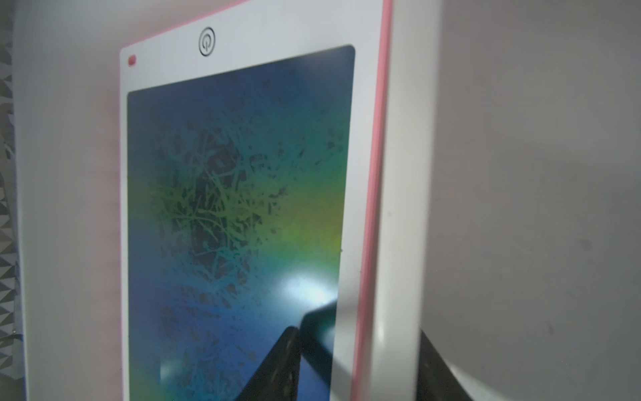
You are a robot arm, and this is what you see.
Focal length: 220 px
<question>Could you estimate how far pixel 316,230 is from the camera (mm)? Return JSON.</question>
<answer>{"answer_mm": 79}</answer>
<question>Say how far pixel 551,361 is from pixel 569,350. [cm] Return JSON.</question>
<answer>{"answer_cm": 0.7}</answer>
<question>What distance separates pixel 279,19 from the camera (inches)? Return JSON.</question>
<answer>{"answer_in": 3.3}</answer>
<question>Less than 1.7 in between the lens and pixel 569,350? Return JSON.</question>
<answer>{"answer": false}</answer>
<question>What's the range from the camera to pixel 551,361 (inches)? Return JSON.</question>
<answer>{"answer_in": 3.4}</answer>
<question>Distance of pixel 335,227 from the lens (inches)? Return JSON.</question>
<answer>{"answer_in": 3.0}</answer>
